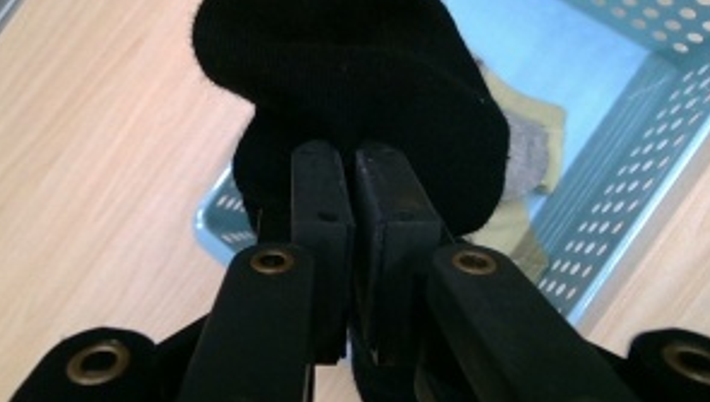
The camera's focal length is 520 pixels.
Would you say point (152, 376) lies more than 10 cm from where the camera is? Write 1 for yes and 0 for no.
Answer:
0
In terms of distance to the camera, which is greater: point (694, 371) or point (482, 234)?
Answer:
point (482, 234)
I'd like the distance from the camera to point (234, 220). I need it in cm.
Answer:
35.9
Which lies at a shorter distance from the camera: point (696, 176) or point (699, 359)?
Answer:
point (699, 359)
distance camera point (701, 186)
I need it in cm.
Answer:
37.6
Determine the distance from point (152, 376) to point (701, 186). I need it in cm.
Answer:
40.9
